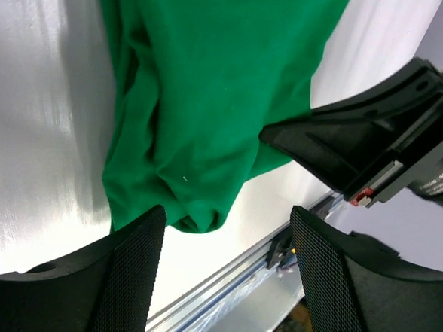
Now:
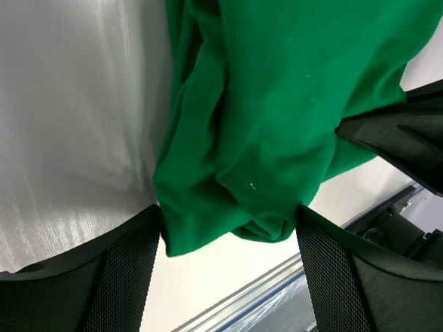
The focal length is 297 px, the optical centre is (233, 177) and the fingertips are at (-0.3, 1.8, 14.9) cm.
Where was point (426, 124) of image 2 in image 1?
[326, 132]
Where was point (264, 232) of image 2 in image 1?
[195, 225]
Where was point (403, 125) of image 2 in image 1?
[309, 133]
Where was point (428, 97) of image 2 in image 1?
[326, 112]
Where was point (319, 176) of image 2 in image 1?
[243, 174]
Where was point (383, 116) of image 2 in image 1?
[295, 125]
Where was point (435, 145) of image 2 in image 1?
[333, 150]
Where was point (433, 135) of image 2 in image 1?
[331, 142]
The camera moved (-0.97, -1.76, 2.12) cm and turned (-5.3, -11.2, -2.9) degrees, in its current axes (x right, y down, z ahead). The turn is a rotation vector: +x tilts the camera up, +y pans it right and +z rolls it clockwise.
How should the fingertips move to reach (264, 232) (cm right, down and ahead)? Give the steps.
Match in image 1: (195, 225)
Lens distortion: small
Corrected for the turn = (195, 225) rotated by (5.3, 11.2, 2.9) degrees = (252, 196)
Shift in y = 196 - 232 = -36 px
Pixels from centre = 196 - 177 = 19 px
Depth = (focal length * move down - pixels from centre * move ahead) / shift = (297 * (-1.76) - 19 * 2.12) / (-36) = (-522.72 - 40.28) / (-36) = -563 / (-36) = 15.6 cm
Right of the camera = (x - centre x) * depth / focal length = (264 - 233) * 15.6 / 297 = 1.6 cm
Down from the camera = (y - centre y) * depth / focal length = (232 - 177) * 15.6 / 297 = 2.9 cm
From the fingertips = (right, down, depth) - fingertips = (1.6, 2.9, 15.6) - (-0.3, 1.8, 14.9) = (1.9, 1.1, 0.7) cm
Between the fingers? maybe
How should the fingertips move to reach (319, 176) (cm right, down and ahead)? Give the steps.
Match in image 1: (243, 174)
Lens distortion: small
Corrected for the turn = (243, 174) rotated by (5.3, 11.2, 2.9) degrees = (303, 148)
Shift in y = 148 - 176 = -28 px
Pixels from centre = 148 - 177 = -29 px
Depth = (focal length * move down - pixels from centre * move ahead) / shift = (297 * (-1.76) - (-29) * 2.12) / (-28) = (-522.72 - (-61.48)) / (-28) = -461.24 / (-28) = 16.5 cm
Right of the camera = (x - centre x) * depth / focal length = (319 - 233) * 16.5 / 297 = 4.8 cm
Down from the camera = (y - centre y) * depth / focal length = (176 - 177) * 16.5 / 297 = -0.1 cm
From the fingertips = (right, down, depth) - fingertips = (4.8, -0.1, 16.5) - (-0.3, 1.8, 14.9) = (5.1, -1.9, 1.6) cm
Between the fingers? no
